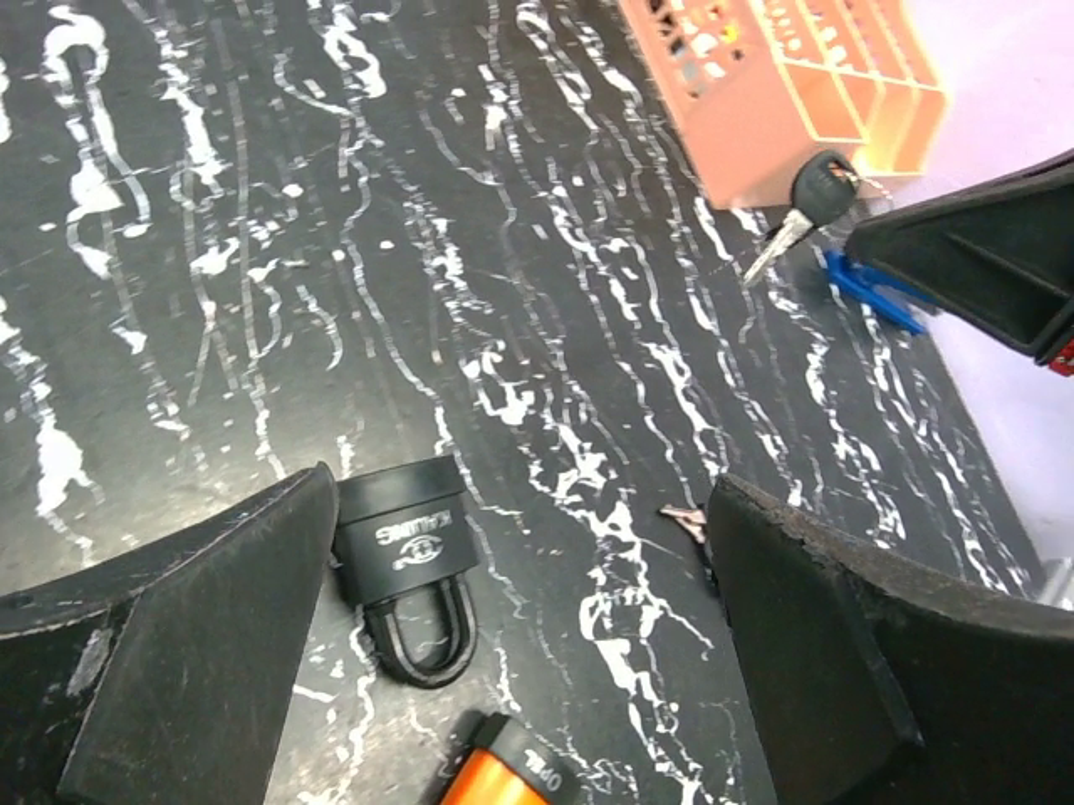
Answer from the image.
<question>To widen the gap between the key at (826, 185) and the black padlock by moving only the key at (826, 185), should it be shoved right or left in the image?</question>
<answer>right</answer>
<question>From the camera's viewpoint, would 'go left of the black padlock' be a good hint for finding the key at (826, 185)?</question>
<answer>no</answer>
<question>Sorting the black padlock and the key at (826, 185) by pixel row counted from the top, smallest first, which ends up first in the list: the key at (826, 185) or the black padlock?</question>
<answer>the key</answer>
